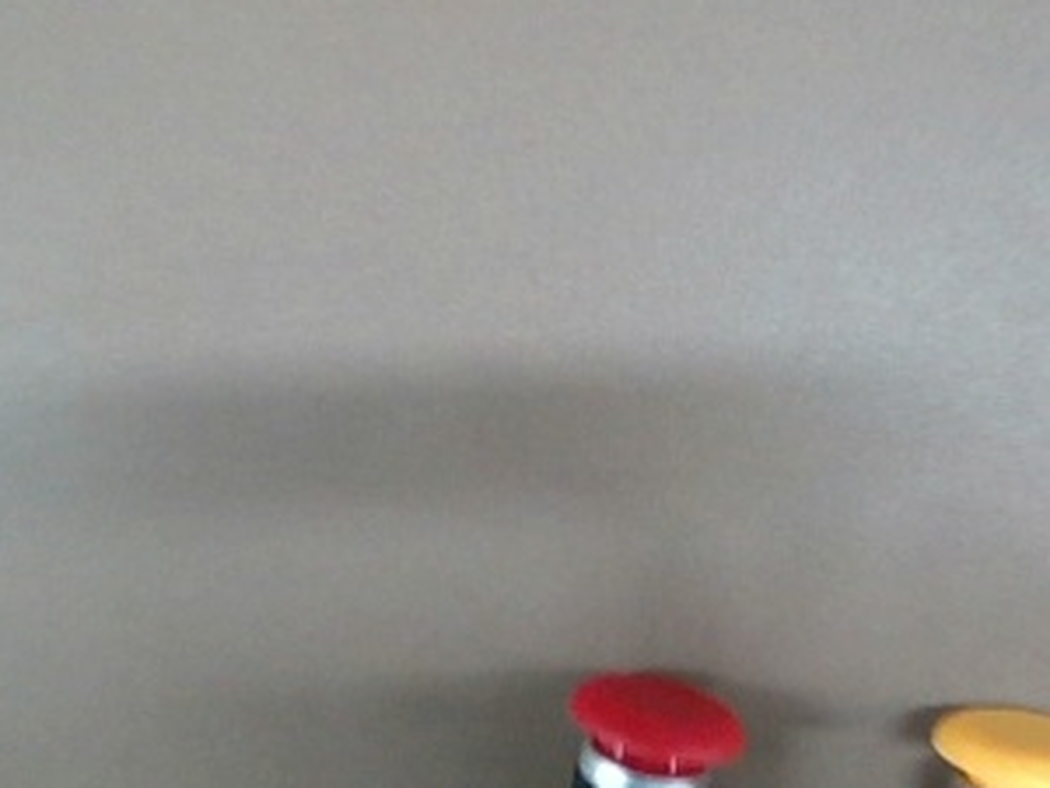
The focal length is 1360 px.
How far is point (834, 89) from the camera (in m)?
0.299
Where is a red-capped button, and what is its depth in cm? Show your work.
Location: (652, 723)
Edges: (579, 724), (740, 724)
Size in the image = 740 - 579 = 161 px
Real size ≈ 3.5 cm
Depth = focal length × real size / size in the image = 1360 × 3.5 / 161 = 29.6 cm
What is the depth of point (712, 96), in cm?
30.0
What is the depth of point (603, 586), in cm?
30.5
